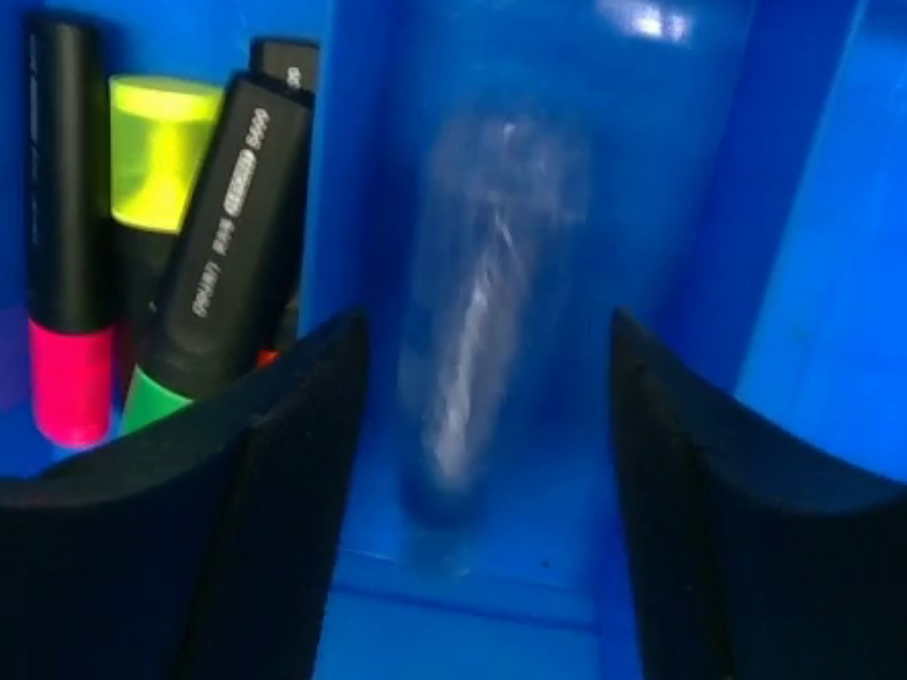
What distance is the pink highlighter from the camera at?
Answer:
17.7 cm
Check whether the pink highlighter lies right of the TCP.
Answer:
no
